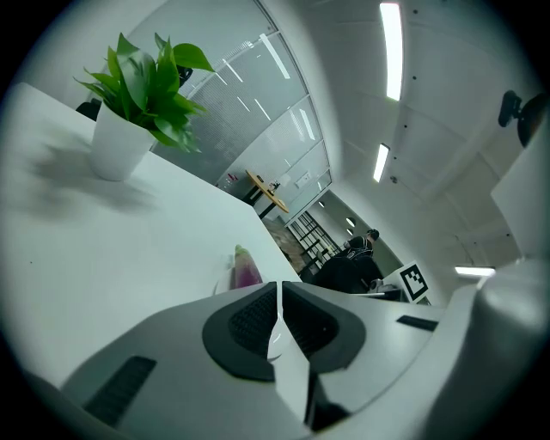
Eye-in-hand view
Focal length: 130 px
| point (215, 271) depth (from camera) | 0.6 ft |
| point (328, 117) → point (296, 159) length | 3.8 ft |
| camera range to point (306, 191) | 12.2 ft |
